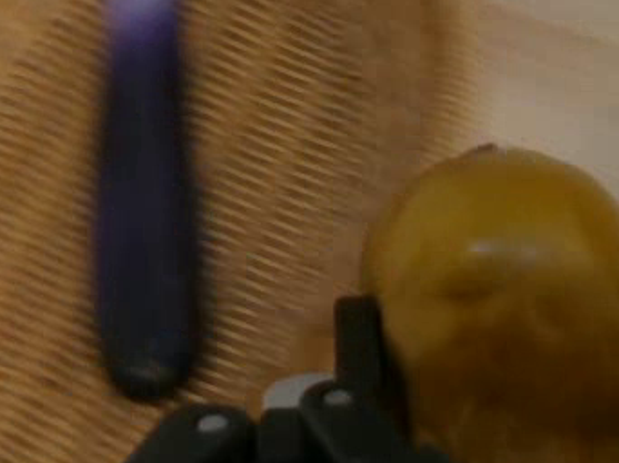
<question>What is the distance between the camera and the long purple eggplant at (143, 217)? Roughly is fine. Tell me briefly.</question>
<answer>Roughly 406 mm.</answer>
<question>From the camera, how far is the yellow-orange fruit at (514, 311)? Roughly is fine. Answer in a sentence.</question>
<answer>I'd say 162 mm.</answer>
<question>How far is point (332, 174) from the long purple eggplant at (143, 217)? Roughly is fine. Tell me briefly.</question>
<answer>Around 74 mm, point to point.</answer>
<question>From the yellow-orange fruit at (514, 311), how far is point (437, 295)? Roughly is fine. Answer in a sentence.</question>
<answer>That's roughly 12 mm.</answer>
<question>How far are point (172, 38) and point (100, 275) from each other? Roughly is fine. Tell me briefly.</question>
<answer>Estimated: 101 mm.</answer>
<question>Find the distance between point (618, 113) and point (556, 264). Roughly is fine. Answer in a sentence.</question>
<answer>It comes to 282 mm.</answer>
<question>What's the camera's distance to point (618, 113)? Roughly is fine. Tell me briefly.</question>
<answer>About 428 mm from the camera.</answer>
